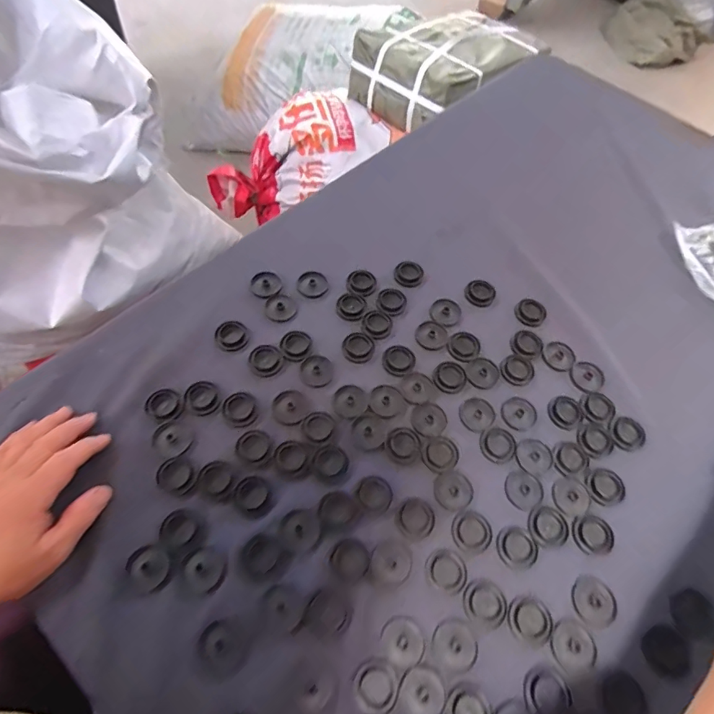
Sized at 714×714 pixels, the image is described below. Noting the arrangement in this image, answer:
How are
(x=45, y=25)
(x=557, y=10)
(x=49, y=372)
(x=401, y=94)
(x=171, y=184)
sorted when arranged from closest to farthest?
(x=49, y=372), (x=45, y=25), (x=171, y=184), (x=401, y=94), (x=557, y=10)

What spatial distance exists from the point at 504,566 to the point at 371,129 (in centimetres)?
79.7

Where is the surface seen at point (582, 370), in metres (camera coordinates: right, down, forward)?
(0.228, 0.014, 0.485)

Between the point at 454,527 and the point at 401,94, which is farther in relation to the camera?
the point at 401,94

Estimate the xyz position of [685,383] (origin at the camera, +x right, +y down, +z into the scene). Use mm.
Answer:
(339, 27, 493)

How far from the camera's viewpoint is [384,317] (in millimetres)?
501

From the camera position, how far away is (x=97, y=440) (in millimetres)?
402

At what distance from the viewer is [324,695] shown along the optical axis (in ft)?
1.116

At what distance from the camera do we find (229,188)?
0.957 m

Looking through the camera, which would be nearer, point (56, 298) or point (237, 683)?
point (237, 683)

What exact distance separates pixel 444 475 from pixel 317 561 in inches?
5.17

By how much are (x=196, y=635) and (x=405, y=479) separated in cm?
19.9

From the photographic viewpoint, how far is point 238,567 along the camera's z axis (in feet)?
1.226

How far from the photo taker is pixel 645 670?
353 mm

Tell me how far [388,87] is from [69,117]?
59.6 centimetres

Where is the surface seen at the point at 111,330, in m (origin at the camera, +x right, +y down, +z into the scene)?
(-0.247, -0.027, 0.480)

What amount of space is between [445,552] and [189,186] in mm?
1271

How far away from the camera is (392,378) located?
1.534ft

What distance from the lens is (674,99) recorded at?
1600mm

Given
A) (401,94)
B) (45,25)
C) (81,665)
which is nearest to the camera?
(81,665)

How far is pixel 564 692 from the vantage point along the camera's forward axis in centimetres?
34.5

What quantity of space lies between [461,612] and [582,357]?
10.87 inches

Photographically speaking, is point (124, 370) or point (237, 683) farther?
point (124, 370)
